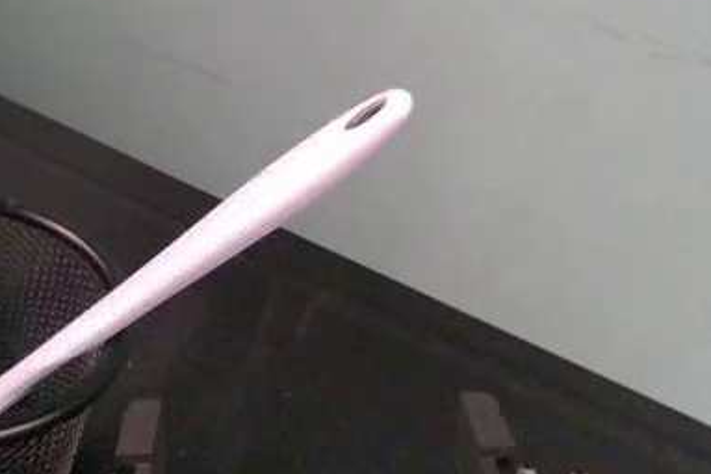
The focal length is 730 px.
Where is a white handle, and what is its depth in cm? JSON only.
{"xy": [346, 140], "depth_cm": 16.3}
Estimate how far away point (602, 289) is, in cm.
73.8
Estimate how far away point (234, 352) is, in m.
0.346
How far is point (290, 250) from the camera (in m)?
0.425
